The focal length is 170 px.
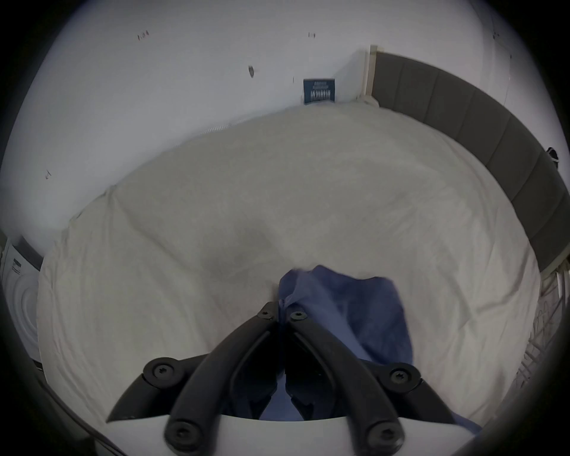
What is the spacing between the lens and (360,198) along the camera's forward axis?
265 mm

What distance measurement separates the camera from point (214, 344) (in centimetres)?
15.8

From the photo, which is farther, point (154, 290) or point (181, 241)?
point (181, 241)

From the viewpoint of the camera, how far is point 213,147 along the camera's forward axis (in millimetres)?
406

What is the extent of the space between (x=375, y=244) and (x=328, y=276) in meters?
0.090

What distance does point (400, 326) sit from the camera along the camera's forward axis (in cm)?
14.4

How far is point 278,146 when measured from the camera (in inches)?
14.75

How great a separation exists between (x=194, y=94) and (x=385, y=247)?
71.3 centimetres

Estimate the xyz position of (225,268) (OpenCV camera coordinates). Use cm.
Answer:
(-7.9, 5.3, 21.3)

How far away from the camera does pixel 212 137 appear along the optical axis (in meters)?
0.451

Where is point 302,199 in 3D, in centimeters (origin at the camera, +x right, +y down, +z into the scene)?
(2.8, -4.8, 27.1)

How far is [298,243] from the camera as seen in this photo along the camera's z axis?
228mm

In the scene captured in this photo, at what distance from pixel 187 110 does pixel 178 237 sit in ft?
1.704

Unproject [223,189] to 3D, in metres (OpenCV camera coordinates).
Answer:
(-0.116, -0.075, 0.300)

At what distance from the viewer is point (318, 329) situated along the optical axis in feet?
0.238

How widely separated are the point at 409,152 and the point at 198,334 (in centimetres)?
58.1

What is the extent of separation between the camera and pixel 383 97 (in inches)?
21.33

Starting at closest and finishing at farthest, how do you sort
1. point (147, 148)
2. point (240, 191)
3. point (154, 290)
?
point (154, 290) → point (240, 191) → point (147, 148)

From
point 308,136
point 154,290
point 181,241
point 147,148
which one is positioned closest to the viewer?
point 154,290

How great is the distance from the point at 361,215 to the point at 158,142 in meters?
0.711

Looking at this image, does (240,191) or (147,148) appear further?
(147,148)

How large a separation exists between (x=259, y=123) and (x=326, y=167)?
1.064 feet

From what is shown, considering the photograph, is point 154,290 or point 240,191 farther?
point 240,191
